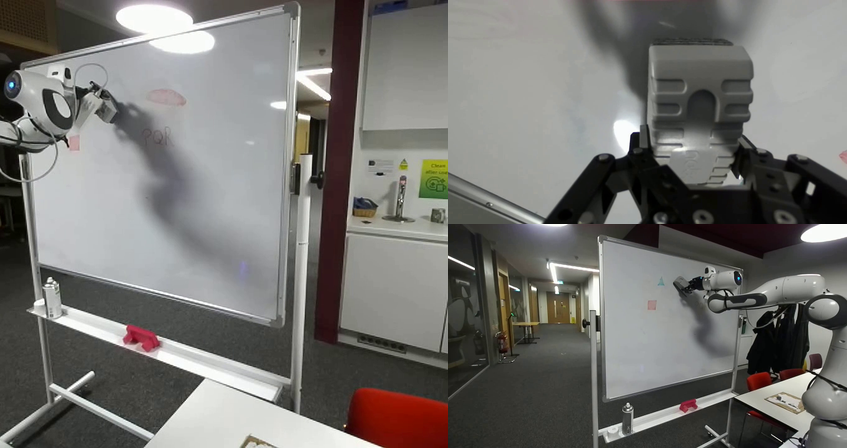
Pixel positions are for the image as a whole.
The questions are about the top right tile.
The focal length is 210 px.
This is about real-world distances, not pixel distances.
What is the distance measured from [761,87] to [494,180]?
0.915ft

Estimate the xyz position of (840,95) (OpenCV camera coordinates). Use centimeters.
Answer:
(19.3, -1.6, 21.1)

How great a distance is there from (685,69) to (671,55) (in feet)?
0.04

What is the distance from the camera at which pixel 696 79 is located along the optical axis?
0.12 m

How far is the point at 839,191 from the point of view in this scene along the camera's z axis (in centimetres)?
9.3

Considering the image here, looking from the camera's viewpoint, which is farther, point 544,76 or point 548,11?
point 544,76

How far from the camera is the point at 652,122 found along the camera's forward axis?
0.423ft

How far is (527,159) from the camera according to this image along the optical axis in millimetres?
211

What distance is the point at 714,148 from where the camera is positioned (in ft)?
0.45

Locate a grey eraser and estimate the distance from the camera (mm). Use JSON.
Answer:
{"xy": [701, 68], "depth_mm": 117}

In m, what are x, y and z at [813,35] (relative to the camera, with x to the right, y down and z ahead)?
(0.144, -0.065, 0.182)

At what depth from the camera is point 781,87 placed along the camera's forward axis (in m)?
0.20

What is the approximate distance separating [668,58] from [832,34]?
16.5 centimetres

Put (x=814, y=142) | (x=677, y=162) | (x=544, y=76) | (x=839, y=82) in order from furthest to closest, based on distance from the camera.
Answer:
(x=814, y=142) > (x=839, y=82) > (x=544, y=76) > (x=677, y=162)

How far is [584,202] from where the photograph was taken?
85mm

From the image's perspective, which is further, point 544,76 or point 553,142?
point 553,142

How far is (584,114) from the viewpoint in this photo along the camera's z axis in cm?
19.8

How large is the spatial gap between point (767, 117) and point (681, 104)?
0.14m
